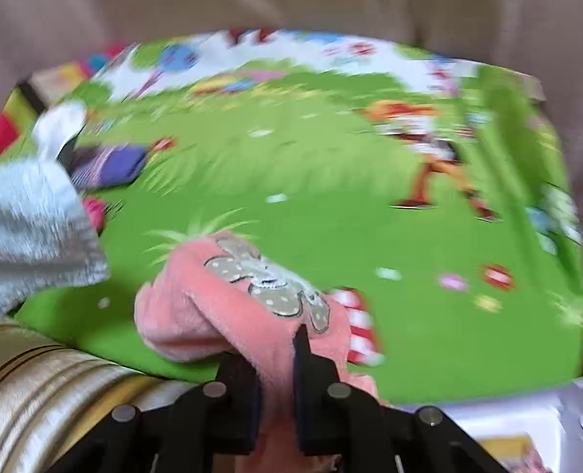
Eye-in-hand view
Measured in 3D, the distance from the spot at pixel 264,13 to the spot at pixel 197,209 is 18.9 in.
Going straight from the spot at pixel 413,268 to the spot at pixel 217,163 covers 8.8 in.
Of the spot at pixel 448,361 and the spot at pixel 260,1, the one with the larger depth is the spot at pixel 260,1.
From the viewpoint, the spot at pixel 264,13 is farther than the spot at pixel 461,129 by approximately 4.4 in.
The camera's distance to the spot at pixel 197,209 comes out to 10.5 in.
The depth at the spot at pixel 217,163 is 12.3 in.
